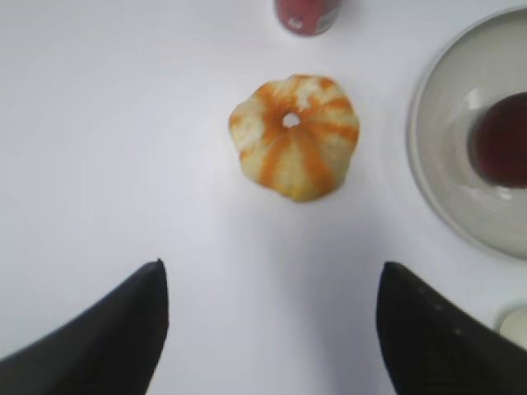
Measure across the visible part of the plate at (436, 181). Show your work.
Real size ≈ 16.2 cm
Edge pixels: (466, 30), (466, 239)
Size in pixels = 239 − 30 = 209 px
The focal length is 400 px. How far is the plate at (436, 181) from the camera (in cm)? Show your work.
Depth = focal length × real size / size in pixels = 400 × 16.2 / 209 = 31.0 cm
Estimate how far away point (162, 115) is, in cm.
34.5
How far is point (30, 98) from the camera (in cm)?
34.8
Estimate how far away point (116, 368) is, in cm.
8.5
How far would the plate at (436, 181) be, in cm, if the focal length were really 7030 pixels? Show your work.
Depth = focal length × real size / size in pixels = 7030 × 16.2 / 209 = 544.9 cm
